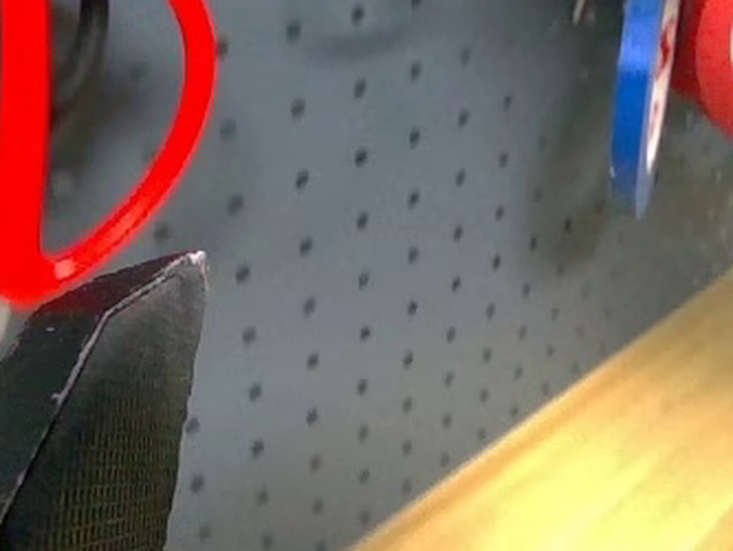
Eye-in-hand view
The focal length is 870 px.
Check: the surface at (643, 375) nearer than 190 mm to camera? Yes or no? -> no
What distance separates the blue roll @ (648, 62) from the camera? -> 265 mm
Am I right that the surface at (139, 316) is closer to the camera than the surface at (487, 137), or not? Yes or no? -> yes
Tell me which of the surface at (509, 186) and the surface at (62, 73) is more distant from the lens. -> the surface at (509, 186)
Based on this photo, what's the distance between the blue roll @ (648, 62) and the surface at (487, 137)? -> 74 mm
